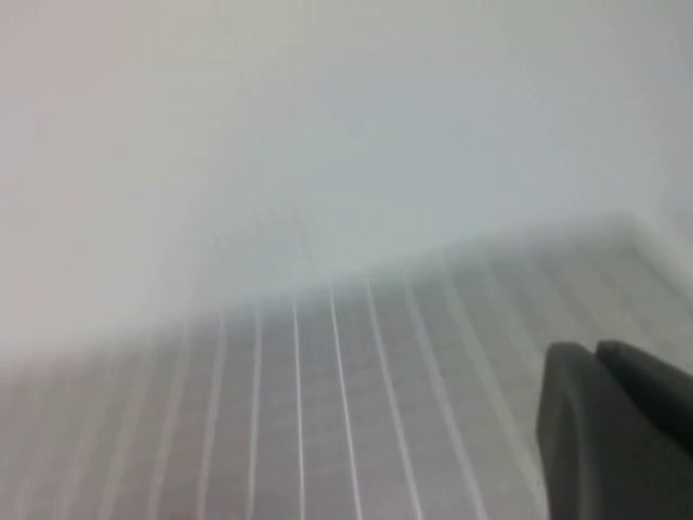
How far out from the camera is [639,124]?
660mm

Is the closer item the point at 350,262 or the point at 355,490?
the point at 355,490

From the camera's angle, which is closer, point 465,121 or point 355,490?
point 355,490

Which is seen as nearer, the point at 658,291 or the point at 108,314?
the point at 658,291

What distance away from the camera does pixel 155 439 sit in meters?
0.626

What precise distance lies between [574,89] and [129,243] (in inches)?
18.86

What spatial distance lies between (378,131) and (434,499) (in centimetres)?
34.7

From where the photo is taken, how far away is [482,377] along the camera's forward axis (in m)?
0.576

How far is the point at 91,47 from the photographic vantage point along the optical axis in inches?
23.21

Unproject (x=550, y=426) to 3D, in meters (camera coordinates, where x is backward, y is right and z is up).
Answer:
(-0.111, 0.036, -0.027)

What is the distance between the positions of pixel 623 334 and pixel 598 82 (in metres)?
0.243

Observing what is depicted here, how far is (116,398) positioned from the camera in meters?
0.693

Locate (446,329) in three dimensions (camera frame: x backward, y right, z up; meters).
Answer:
(-0.638, 0.106, -0.061)

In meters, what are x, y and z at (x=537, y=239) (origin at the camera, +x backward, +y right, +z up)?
(-0.712, 0.217, 0.030)

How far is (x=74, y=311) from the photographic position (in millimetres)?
750

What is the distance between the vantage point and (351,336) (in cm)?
66.7

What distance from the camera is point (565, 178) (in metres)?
0.689

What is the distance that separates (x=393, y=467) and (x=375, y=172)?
0.297 metres

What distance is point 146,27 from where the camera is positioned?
583 mm

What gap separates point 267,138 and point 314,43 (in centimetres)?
10.1

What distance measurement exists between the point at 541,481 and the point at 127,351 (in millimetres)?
481
